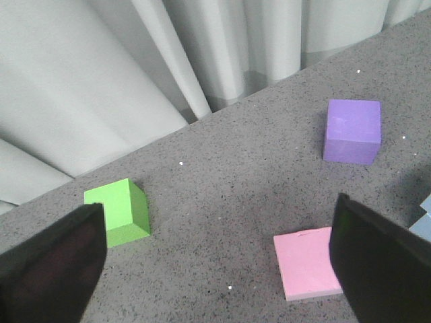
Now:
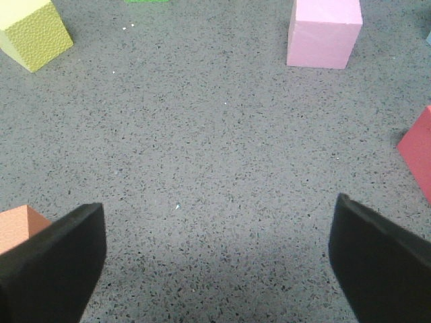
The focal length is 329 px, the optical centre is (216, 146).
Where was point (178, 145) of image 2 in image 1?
out of view
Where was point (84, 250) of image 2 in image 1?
on the gripper
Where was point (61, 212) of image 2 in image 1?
out of view
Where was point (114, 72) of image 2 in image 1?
out of view
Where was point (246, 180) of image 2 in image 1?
out of view
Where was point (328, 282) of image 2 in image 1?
out of view
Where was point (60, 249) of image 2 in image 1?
on the gripper
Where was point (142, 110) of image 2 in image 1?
out of view
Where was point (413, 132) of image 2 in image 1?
out of view
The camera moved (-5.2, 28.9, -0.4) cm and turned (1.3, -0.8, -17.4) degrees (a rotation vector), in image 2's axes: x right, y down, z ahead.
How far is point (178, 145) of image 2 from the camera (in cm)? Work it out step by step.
Same point in image 1: out of view, so can't triangulate
Estimated depth ≈ 31.8 cm
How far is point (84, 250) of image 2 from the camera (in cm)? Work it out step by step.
Same point in image 1: it moves with the camera, so can't triangulate
Estimated depth ≈ 8.8 cm
